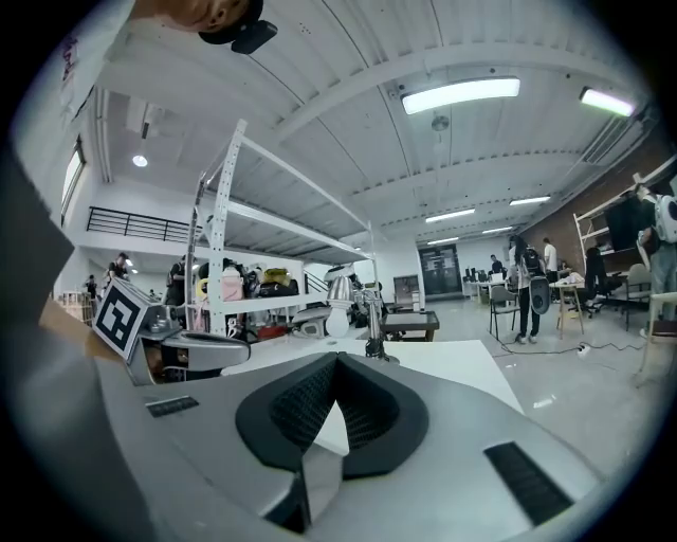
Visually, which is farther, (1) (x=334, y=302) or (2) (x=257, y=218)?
(2) (x=257, y=218)

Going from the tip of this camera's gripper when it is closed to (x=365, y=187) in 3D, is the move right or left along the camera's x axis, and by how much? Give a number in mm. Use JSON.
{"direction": "right", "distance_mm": 518}

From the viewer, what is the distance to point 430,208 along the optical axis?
3661 mm

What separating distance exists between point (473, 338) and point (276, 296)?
2.926 metres

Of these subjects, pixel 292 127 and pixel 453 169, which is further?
pixel 453 169

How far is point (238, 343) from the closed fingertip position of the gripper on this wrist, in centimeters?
13.6

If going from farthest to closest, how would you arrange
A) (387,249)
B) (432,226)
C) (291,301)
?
(387,249)
(432,226)
(291,301)

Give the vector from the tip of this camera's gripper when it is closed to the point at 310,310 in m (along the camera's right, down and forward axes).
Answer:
(-0.253, 0.324, 1.324)

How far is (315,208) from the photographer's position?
1.498 metres

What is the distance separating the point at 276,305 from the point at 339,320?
19.92 inches

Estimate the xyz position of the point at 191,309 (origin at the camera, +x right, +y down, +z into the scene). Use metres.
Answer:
(-0.916, 0.249, 0.771)

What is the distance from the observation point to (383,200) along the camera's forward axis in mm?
3305

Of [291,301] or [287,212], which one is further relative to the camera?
[287,212]

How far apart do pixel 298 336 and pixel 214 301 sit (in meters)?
0.983

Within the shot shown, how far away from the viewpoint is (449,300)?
4809 mm

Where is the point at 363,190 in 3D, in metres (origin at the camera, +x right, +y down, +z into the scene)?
(0.480, -1.552, 2.884)

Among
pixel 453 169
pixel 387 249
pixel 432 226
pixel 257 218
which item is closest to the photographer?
pixel 257 218

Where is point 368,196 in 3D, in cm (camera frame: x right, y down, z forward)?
(59.0, -144.8, 294.2)

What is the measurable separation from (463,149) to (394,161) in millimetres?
1135

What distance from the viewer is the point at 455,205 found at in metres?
3.499

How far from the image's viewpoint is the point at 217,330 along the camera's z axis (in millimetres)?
478

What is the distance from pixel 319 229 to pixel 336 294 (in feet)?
6.072

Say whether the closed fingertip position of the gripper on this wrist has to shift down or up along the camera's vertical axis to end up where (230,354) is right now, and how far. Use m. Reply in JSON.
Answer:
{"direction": "down", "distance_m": 0.043}

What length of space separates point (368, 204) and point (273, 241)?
2.892 metres

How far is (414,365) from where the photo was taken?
0.478 metres

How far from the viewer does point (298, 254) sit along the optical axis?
5.246ft

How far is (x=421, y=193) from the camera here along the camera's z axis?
301.5 centimetres
